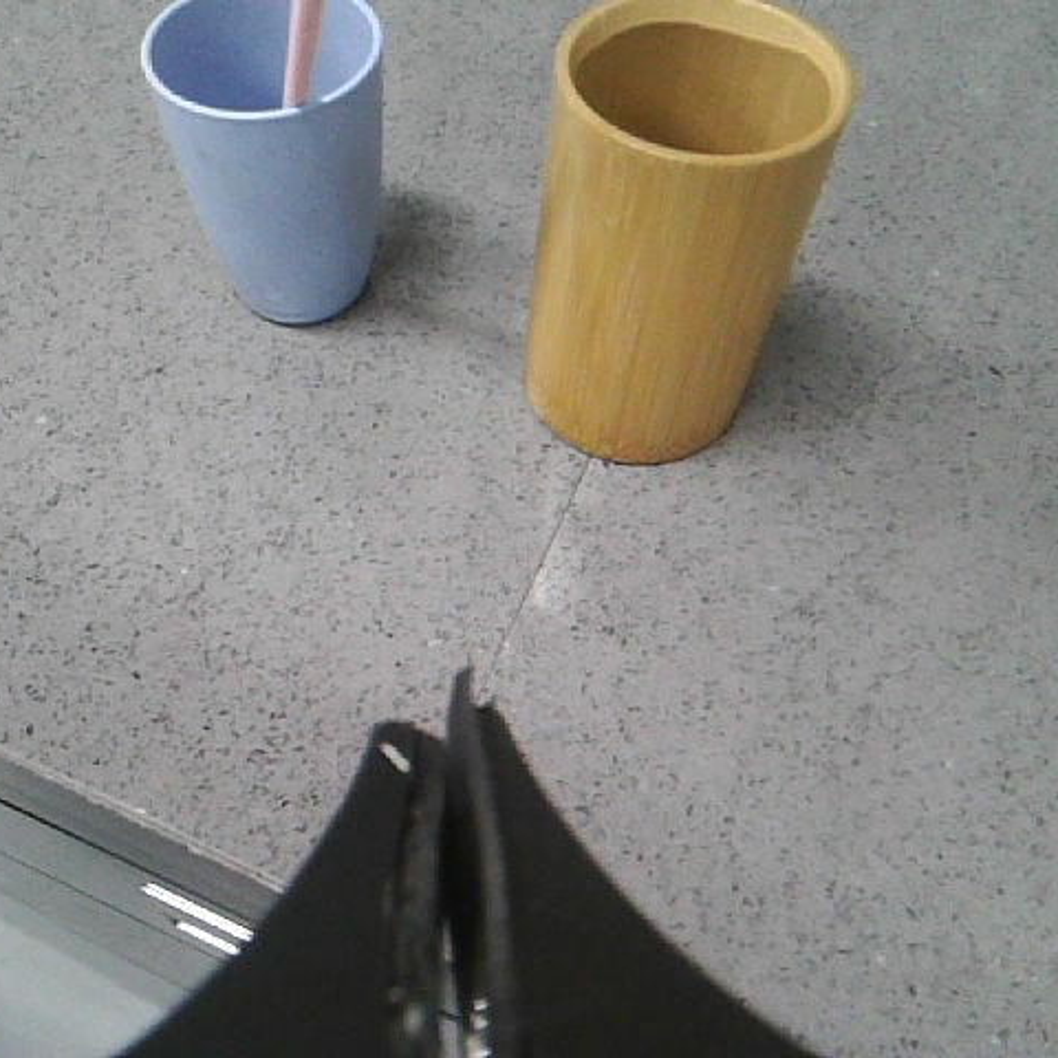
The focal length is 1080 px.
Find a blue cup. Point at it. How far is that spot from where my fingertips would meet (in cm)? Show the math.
Where the fingertips would meet: pixel (448, 801), depth: about 11.7 cm
Blue cup: pixel (283, 181), depth: about 35.4 cm
Forward = object depth - fingertip depth = 35.4 - 11.7 = 23.7 cm
Right of the fingertips: about -4.8 cm
Down from the fingertips: about -13.6 cm
Straight-line distance = sqrt(forward^2 + right^2 + down^2) = sqrt(23.7^2 + (-4.8)^2 + (-13.6)^2) = 27.7 cm
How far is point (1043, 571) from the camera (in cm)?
36.1
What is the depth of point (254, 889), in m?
0.319
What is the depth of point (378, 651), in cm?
34.9
